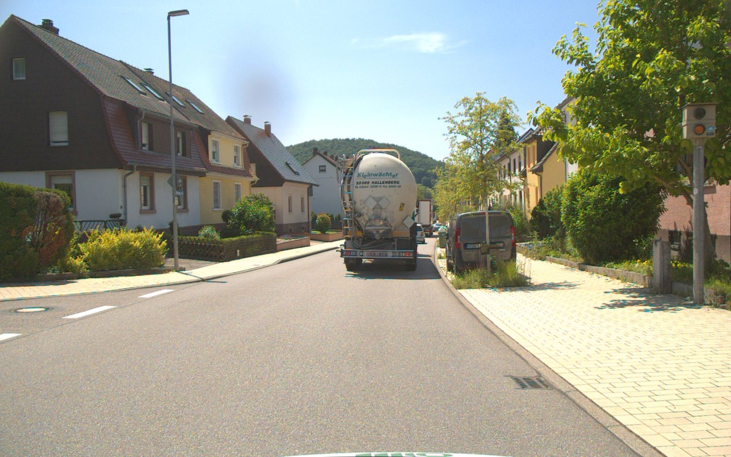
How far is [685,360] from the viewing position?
22.1 ft

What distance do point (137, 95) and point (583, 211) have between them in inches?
902

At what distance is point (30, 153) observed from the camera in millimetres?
26315

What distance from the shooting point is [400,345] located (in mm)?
8089

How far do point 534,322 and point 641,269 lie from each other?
5855mm

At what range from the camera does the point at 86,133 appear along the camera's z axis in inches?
1023

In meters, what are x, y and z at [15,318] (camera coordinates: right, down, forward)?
(-5.96, 1.49, 10.28)

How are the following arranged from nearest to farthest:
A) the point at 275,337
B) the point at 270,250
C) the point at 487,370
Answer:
the point at 487,370
the point at 275,337
the point at 270,250

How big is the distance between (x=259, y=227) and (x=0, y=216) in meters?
18.0

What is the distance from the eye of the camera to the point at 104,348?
7949mm

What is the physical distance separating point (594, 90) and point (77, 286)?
1292cm

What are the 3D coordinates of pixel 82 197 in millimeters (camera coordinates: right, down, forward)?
(-12295, -1113, 26182)

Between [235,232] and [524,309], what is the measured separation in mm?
25033

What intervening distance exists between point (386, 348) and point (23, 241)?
1148 centimetres

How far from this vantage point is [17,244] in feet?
49.4

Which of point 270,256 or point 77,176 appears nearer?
point 77,176

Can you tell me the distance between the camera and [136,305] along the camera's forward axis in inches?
467

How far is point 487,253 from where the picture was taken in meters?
16.2

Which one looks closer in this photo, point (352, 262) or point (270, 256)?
point (352, 262)

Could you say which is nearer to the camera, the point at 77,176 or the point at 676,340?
the point at 676,340

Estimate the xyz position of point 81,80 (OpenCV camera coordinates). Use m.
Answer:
(-12.12, -5.77, 25.72)

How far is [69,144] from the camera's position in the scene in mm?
26049

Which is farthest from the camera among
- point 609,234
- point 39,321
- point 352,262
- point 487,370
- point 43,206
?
point 352,262
